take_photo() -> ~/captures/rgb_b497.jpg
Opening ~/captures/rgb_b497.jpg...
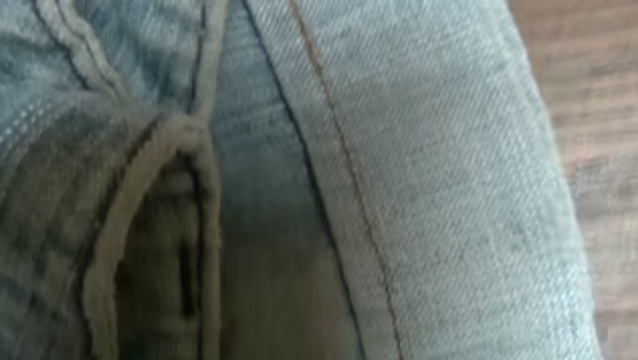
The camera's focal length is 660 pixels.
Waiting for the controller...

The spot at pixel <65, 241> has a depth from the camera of 8.5 centimetres.
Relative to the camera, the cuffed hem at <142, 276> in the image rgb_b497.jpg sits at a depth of 9.4 centimetres.
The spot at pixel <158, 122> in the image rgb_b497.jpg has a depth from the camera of 8.8 centimetres.
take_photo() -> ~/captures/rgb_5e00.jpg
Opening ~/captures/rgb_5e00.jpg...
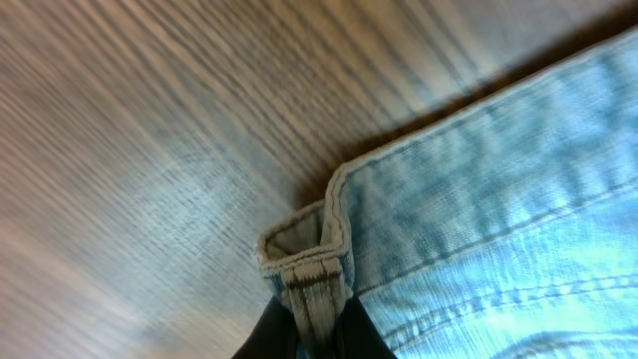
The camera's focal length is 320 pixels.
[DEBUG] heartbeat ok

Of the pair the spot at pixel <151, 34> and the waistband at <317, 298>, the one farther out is the spot at pixel <151, 34>.
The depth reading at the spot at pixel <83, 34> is 9.7 centimetres.
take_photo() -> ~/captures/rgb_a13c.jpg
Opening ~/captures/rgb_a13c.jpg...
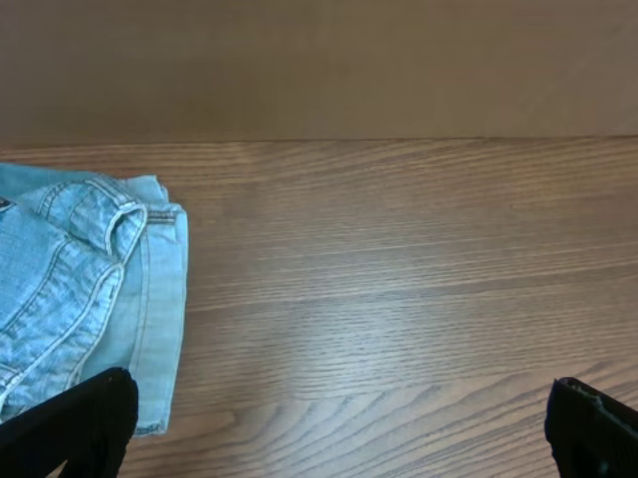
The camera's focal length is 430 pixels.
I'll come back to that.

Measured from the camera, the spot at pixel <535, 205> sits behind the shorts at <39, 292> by 12.5 centimetres.
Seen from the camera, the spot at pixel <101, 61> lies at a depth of 30.2 centimetres.
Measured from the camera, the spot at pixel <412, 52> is 31.7 centimetres away.
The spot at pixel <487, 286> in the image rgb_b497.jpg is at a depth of 9.9 centimetres.
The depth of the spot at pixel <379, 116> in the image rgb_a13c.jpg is 40.9 centimetres.
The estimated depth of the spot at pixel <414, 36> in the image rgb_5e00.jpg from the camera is 9.3 centimetres.
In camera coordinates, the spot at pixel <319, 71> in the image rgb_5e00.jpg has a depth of 9.7 centimetres.
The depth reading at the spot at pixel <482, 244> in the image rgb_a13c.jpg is 44.3 centimetres.
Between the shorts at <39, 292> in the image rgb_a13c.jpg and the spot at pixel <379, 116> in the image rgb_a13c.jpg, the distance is 32.1 centimetres.
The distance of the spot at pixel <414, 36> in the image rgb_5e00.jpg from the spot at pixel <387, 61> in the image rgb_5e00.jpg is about 1.0 centimetres.
